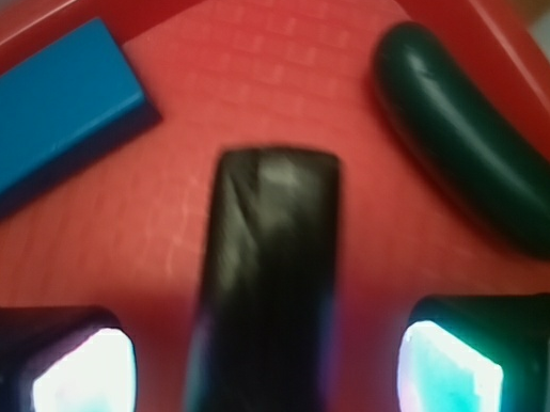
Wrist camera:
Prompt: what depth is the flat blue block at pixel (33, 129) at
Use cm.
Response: That's 8.5 centimeters.

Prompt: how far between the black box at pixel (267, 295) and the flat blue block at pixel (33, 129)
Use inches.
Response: Roughly 3.0 inches.

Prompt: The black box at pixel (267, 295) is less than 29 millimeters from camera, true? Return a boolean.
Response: False

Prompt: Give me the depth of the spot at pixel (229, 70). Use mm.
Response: Roughly 105 millimeters.

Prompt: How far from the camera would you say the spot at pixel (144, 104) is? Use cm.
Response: I'd say 8.9 centimeters.

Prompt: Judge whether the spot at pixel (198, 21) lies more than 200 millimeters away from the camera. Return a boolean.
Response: False

